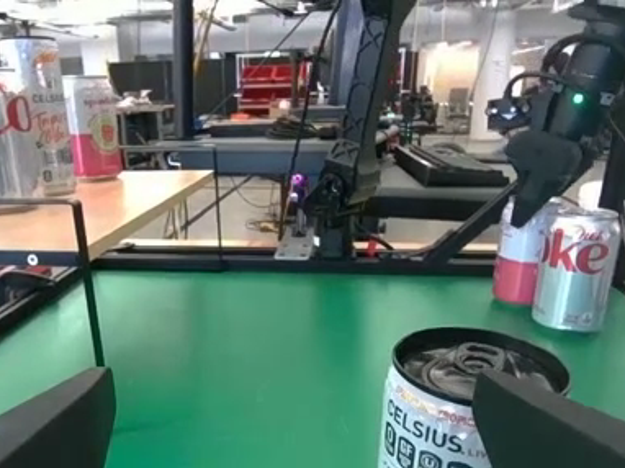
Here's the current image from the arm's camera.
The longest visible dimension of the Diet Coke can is 12.1 cm.
